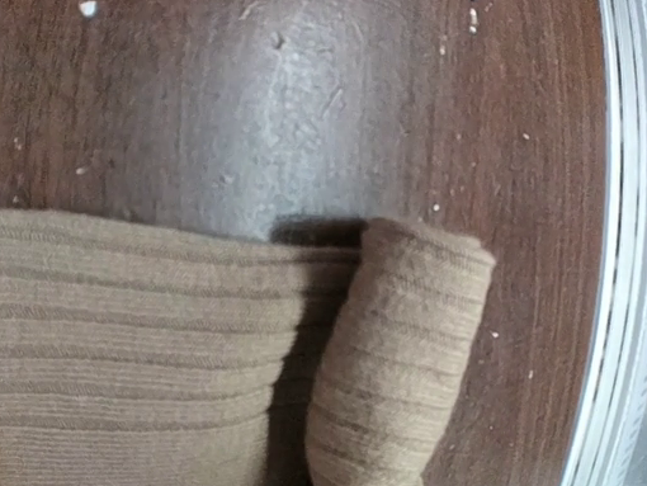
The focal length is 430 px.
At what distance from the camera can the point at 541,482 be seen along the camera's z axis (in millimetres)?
160

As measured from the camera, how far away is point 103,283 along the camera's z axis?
0.212 ft

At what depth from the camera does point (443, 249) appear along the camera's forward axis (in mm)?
72

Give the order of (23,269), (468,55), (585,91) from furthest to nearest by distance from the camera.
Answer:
1. (585,91)
2. (468,55)
3. (23,269)

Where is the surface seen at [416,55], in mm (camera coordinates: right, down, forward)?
(23, -47, 99)

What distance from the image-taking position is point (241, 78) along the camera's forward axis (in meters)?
0.08

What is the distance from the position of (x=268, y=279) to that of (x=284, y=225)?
0.01 metres

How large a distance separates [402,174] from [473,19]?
5.8cm

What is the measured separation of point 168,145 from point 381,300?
1.83 inches

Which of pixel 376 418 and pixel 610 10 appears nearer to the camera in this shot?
pixel 376 418

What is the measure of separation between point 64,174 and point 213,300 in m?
0.04

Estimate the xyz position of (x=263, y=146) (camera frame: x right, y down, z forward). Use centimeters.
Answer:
(-1.2, -1.9, 8.1)

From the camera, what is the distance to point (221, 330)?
0.07 m

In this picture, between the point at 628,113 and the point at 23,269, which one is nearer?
the point at 23,269

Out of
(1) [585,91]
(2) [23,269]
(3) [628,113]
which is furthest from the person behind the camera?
(3) [628,113]

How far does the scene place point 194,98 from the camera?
7.3 centimetres

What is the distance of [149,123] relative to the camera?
0.07 metres

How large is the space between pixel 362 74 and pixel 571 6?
127mm

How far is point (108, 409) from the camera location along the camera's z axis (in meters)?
0.07

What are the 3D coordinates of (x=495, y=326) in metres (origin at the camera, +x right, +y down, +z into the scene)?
(0.053, 0.026, 0.123)

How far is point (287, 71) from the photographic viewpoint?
82 mm

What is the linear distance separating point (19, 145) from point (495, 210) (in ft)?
0.39

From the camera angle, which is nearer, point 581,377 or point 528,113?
point 528,113
